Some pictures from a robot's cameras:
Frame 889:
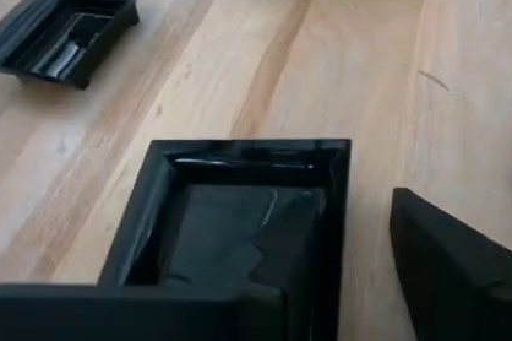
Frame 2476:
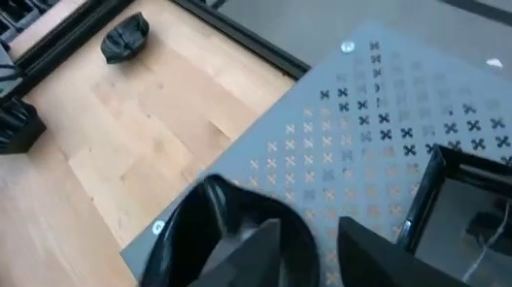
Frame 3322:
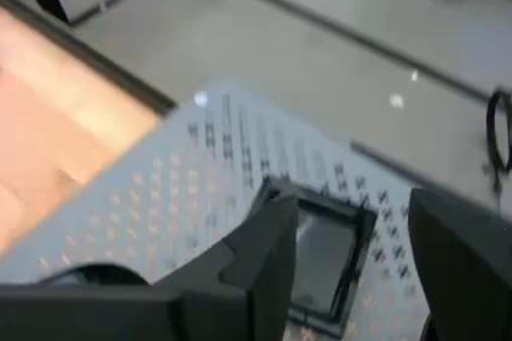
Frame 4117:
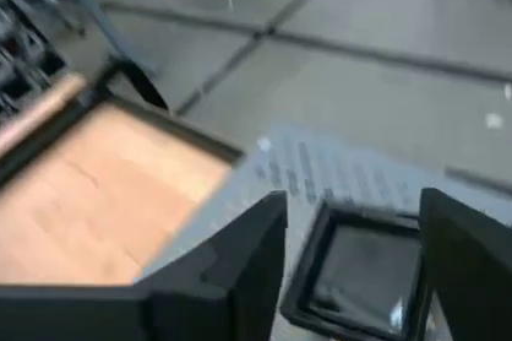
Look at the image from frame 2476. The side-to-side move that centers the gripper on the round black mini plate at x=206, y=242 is 1.8 inches left.
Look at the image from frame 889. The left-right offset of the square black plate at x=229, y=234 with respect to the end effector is 1.3 inches left.
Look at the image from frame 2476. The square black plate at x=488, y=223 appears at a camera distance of 5.0 inches.
